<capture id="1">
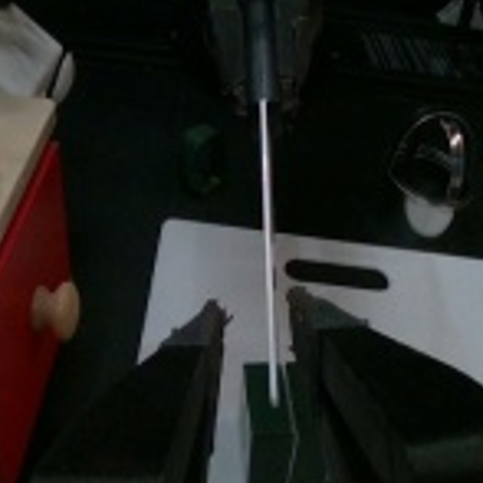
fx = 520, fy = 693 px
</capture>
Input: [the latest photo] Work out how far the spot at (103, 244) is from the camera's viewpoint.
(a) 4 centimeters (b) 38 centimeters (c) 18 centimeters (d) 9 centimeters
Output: (b) 38 centimeters
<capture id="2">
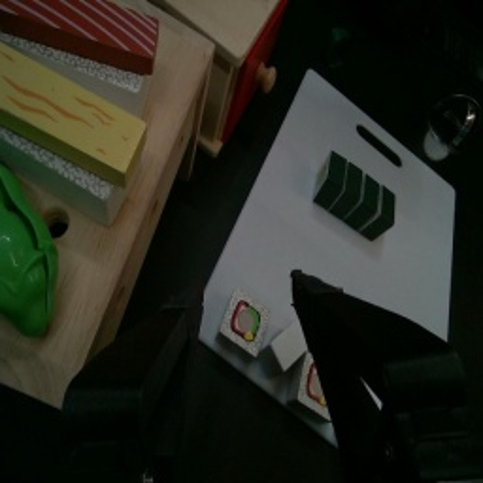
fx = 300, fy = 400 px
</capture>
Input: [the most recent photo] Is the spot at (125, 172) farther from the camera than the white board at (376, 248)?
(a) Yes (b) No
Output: (b) No
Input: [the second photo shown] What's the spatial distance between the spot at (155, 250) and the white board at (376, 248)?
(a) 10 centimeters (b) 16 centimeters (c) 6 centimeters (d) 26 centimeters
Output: (d) 26 centimeters
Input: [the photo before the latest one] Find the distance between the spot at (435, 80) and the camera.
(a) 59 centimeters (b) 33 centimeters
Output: (a) 59 centimeters
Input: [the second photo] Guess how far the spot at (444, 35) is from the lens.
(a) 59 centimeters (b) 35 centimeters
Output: (a) 59 centimeters
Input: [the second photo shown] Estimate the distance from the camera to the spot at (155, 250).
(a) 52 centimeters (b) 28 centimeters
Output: (b) 28 centimeters
